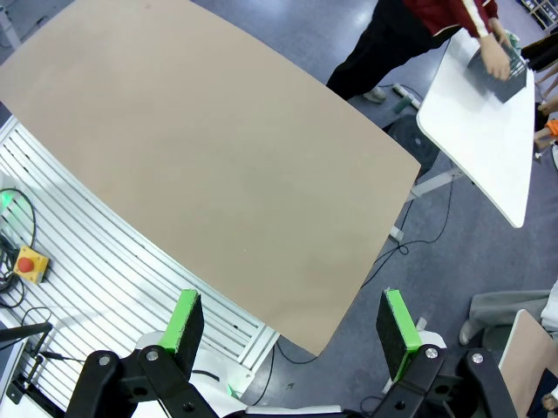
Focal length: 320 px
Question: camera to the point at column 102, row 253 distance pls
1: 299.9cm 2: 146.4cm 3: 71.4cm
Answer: 3

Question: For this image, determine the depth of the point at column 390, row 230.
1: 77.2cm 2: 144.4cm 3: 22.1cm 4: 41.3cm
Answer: 1

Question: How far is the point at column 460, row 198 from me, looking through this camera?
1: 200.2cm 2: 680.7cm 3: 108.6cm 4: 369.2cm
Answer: 1

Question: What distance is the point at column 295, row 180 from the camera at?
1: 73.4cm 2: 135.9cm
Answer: 1

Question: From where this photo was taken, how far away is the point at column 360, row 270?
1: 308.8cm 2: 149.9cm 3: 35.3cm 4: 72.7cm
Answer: 4

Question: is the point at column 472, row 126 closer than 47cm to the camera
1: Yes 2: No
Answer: 2

